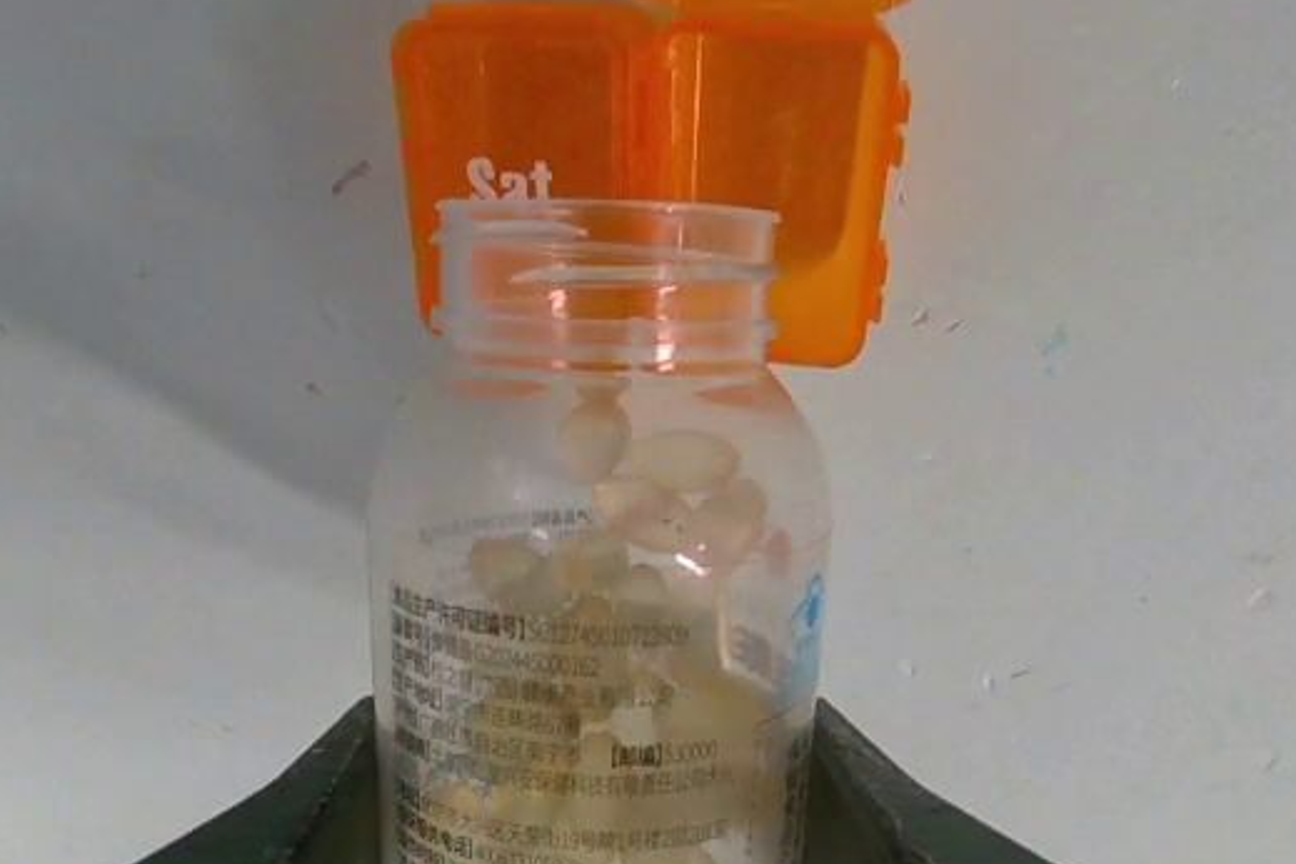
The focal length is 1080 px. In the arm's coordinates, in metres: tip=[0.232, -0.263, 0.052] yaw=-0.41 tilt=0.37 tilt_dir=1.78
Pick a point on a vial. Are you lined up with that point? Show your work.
Vial: pixel (600, 518)
Spot straight below the gripper: (607, 718)
Offset right in the image: about 0.007 m
Offset up in the image: about 0.050 m
Image right, in the arm's axes = (cos(yaw), sin(yaw)) = (cos(-0.41), sin(-0.41)) = (0.917, -0.399)
Image up, in the arm's axes = (-sin(yaw), cos(yaw)) = (0.399, 0.917)
Move = offset right * image right + offset up * image up = 0.007 * (0.917, -0.399) + 0.050 * (0.399, 0.917) = (0.026, 0.043) m
New position = tip + move = (0.232, -0.263) + (0.026, 0.043) = (0.258, -0.220) m
Distance to move = sqrt(0.026^2 + 0.043^2) = 0.050 m
Lined up (within 0.02 m)? 0.050 >= 0.02, so no
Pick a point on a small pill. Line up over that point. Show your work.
Small pill: pixel (687, 460)
Spot straight below the gripper: (607, 718)
Offset right in the image: about 0.014 m
Offset up in the image: about 0.053 m
Image right, in the arm's axes = (cos(yaw), sin(yaw)) = (cos(-0.41), sin(-0.41)) = (0.917, -0.399)
Image up, in the arm's axes = (-sin(yaw), cos(yaw)) = (0.399, 0.917)
Move = offset right * image right + offset up * image up = 0.014 * (0.917, -0.399) + 0.053 * (0.399, 0.917) = (0.034, 0.043) m
New position = tip + move = (0.232, -0.263) + (0.034, 0.043) = (0.266, -0.220) m
Distance to move = sqrt(0.034^2 + 0.043^2) = 0.055 m
Lined up before the move (within 0.02 m)? 0.055 >= 0.02, so no
